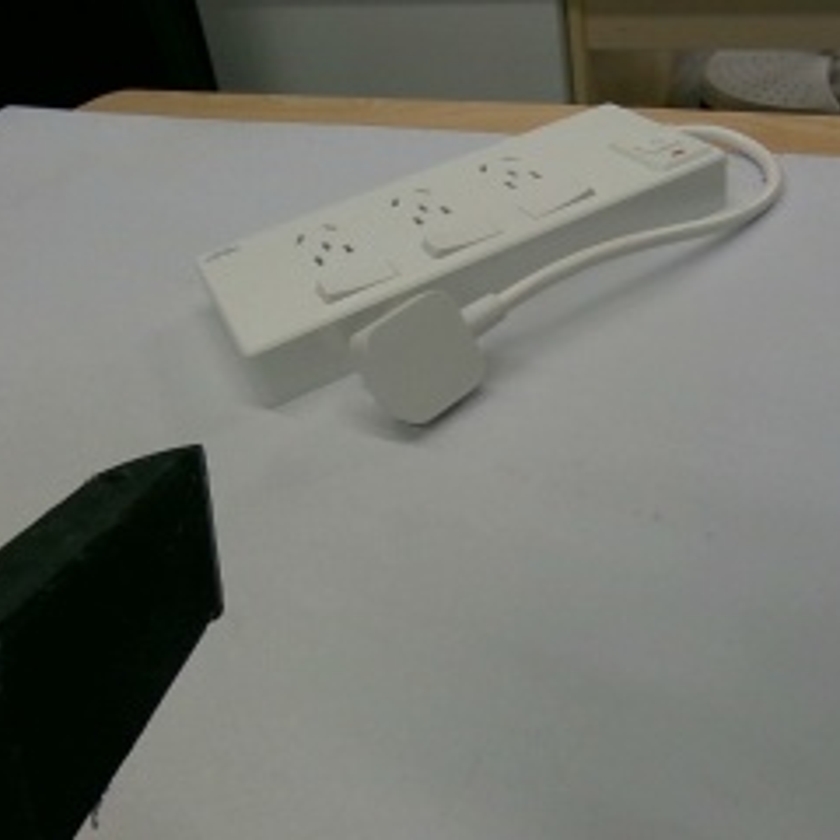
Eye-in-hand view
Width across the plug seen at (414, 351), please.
3.9 centimeters
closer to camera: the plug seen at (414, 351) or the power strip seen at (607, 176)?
the plug
